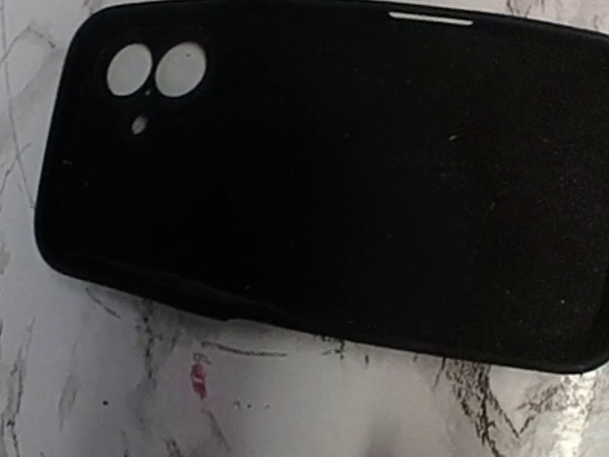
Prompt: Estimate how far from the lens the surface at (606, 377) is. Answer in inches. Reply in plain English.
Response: The distance between the lens and the surface at (606, 377) is 4.1 inches.

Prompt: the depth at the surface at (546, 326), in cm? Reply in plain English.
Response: The estimated depth of the surface at (546, 326) from the camera is 10.6 centimetres.

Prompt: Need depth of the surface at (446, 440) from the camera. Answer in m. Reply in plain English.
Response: In this image, the depth of the surface at (446, 440) is roughly 0.114 metres.

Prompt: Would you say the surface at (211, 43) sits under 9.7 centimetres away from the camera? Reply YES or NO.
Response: NO.

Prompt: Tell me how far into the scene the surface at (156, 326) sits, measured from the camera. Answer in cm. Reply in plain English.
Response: Measured from the camera, the surface at (156, 326) is 13.3 centimetres away.

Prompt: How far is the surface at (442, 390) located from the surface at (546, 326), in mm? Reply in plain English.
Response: The surface at (442, 390) and the surface at (546, 326) sit about 28 millimetres from each other.

